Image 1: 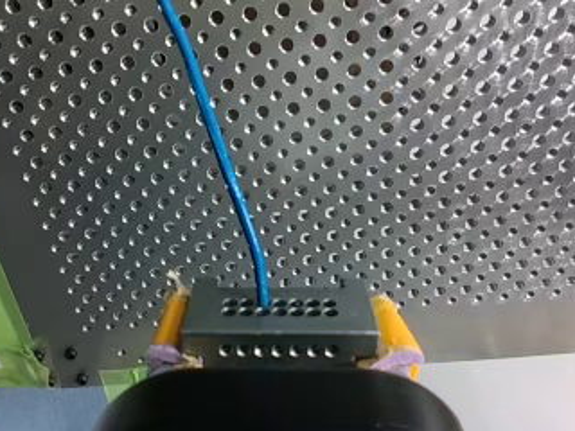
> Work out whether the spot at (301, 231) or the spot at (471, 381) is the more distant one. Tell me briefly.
The farther one is the spot at (471, 381).
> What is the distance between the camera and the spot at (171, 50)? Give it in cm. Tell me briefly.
Its depth is about 33.7 cm.
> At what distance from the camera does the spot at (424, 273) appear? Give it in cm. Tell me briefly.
The spot at (424, 273) sits about 42.1 cm away.
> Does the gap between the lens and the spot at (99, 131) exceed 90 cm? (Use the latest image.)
No.
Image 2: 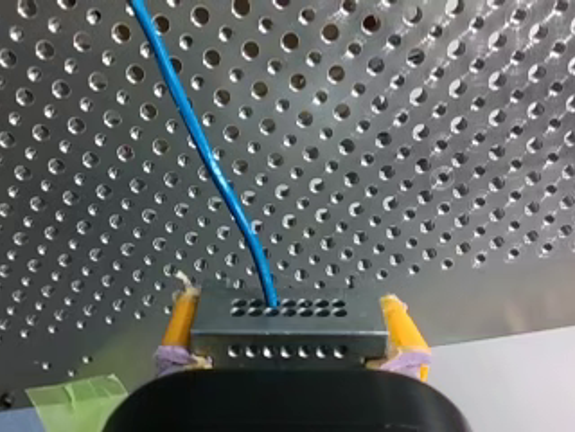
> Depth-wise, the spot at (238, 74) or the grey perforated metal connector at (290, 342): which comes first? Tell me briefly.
Closer: the grey perforated metal connector at (290, 342)
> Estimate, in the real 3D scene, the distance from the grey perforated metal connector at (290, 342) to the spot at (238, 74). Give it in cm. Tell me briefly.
It comes to 18.9 cm.
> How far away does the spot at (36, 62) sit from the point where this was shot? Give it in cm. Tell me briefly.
The depth is 27.4 cm.
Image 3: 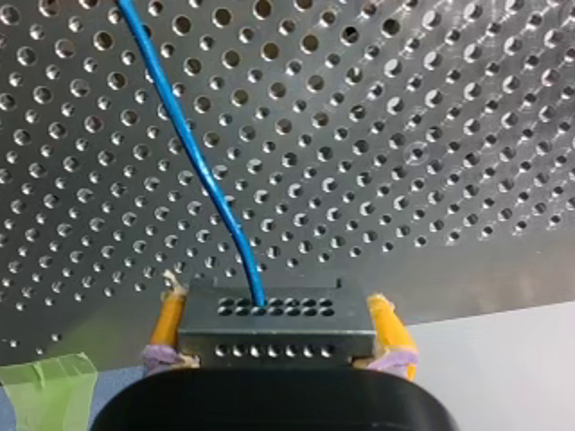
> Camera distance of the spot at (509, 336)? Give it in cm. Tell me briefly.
38.2 cm, roughly.
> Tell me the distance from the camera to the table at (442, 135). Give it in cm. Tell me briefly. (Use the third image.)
The camera is 30.2 cm from the table at (442, 135).
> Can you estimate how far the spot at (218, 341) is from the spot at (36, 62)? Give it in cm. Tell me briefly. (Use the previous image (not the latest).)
Just about 21.3 cm.
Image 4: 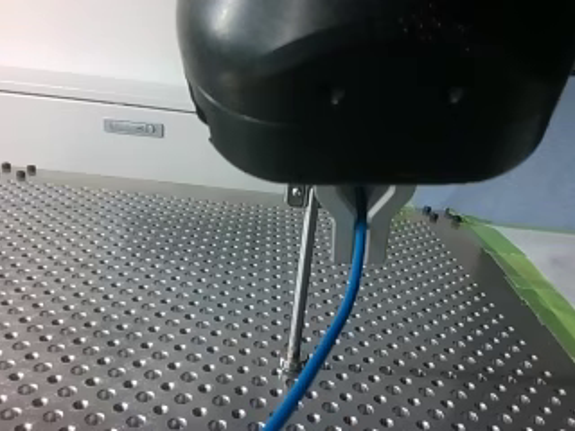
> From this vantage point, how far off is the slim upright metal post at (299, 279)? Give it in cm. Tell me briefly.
About 31.6 cm.
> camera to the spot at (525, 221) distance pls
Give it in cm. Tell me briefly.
85.1 cm.
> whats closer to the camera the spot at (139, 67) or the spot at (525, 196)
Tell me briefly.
The spot at (525, 196), I think.
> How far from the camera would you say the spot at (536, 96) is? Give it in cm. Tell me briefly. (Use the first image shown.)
Looks like 35.3 cm.
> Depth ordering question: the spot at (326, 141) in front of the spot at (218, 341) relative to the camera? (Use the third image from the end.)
No.
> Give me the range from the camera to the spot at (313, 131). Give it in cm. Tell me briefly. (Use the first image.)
Depth: 36.4 cm.
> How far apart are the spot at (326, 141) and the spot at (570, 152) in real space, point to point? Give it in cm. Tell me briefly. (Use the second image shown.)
Approximately 13.5 cm.
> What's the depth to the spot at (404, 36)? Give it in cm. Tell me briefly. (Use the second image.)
Roughly 27.1 cm from the viewpoint.
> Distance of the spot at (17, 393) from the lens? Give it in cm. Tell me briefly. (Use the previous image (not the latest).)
38.9 cm, roughly.
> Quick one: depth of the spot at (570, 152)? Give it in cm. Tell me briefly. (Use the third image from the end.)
The camera is 30.2 cm from the spot at (570, 152).
